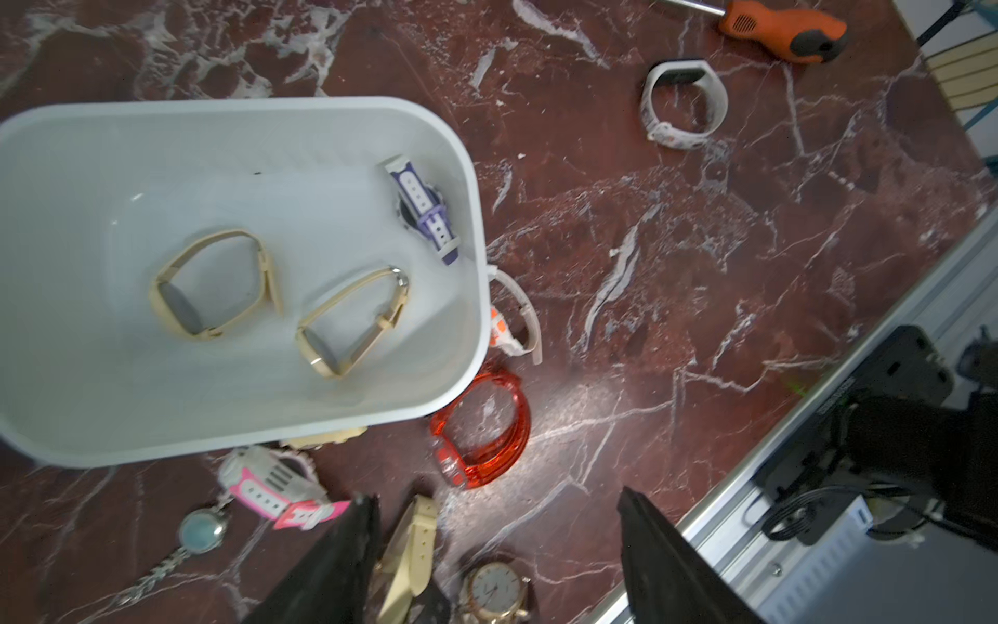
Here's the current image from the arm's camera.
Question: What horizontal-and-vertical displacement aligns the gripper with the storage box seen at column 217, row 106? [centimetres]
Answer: 14.6 cm to the left, 9.5 cm up

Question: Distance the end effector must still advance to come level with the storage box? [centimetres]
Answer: 14.4 cm

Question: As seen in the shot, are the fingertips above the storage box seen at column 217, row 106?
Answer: no

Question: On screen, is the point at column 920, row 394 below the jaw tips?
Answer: no

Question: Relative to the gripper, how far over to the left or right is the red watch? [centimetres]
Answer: 1.2 cm to the left

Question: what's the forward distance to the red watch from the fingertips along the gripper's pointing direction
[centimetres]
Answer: 13.4 cm

